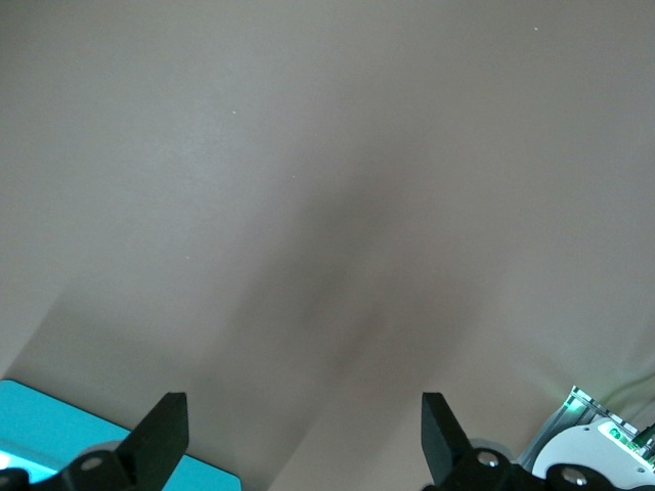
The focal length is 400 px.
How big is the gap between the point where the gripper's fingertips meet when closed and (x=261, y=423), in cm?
37.8

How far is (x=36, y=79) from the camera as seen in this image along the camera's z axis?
382mm

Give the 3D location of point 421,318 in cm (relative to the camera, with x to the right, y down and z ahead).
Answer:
(11.8, 9.0, 51.7)

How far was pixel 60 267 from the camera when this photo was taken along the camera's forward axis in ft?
1.37

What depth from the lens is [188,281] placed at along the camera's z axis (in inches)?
17.62

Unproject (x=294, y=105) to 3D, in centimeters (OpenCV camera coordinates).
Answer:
(-4.0, -15.9, 43.6)

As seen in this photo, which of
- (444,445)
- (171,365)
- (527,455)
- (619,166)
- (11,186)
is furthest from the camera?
(527,455)

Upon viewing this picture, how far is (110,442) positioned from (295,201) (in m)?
0.32

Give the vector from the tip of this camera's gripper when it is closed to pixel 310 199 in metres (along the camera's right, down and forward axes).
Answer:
(-0.013, -0.120, 0.295)

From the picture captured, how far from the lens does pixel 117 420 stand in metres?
0.46

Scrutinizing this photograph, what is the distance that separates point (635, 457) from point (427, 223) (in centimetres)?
43.8

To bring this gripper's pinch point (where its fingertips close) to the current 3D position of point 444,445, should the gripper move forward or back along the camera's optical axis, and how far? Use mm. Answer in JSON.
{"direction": "back", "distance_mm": 47}

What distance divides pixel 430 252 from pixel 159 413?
41.6 cm

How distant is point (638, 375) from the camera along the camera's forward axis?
2.008ft

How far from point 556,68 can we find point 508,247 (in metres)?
0.23

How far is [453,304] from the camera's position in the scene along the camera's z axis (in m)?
0.52

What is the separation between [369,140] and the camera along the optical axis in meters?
0.46

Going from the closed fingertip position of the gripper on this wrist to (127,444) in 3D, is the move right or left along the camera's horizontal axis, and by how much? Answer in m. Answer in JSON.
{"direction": "left", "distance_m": 0.049}

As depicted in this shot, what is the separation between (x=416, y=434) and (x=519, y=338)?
7.78 inches

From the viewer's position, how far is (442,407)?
0.439ft

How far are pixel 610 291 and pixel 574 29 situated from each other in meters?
0.36

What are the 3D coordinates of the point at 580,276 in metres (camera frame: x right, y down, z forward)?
(0.354, 0.038, 0.556)

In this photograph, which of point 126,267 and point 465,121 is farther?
point 465,121

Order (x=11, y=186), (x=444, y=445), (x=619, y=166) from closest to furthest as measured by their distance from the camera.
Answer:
(x=444, y=445), (x=11, y=186), (x=619, y=166)

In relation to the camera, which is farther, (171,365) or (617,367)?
(617,367)

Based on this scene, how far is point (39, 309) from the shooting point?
1.380ft

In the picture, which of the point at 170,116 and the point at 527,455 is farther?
the point at 527,455
